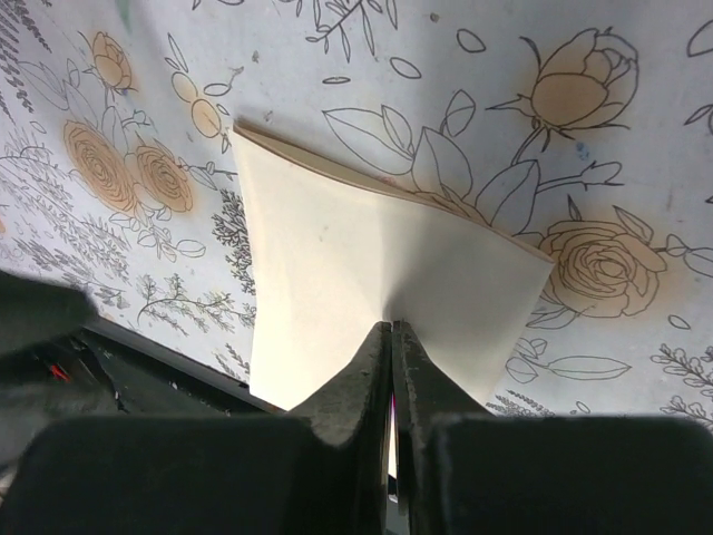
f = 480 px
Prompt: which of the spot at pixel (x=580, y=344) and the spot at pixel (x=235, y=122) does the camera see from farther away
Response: The spot at pixel (x=235, y=122).

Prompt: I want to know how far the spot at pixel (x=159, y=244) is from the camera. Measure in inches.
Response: Approximately 8.3 inches.

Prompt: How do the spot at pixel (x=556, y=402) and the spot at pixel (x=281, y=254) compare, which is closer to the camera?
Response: The spot at pixel (x=556, y=402).

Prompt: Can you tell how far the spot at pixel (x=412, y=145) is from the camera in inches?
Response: Approximately 4.3 inches.

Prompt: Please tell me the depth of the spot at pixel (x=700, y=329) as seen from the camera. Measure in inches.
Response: Approximately 3.7 inches.

